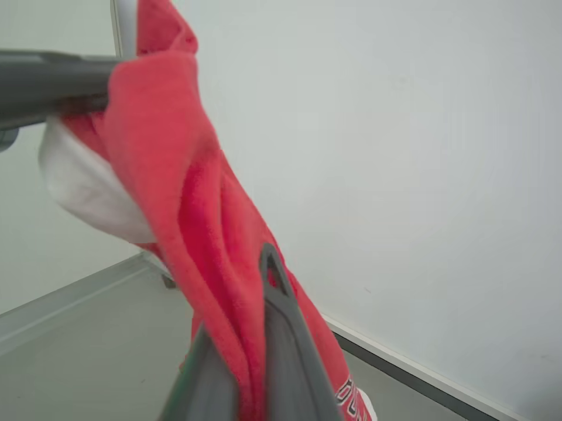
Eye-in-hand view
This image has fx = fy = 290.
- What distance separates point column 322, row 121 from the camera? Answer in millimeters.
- 596mm
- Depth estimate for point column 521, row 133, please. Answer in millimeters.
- 415mm
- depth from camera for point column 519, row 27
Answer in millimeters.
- 385mm
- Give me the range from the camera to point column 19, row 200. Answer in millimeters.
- 584mm
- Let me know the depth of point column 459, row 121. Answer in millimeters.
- 457mm
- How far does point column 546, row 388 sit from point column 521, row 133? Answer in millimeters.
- 440mm
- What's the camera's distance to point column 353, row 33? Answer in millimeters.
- 514mm
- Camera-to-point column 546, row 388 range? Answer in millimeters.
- 471mm
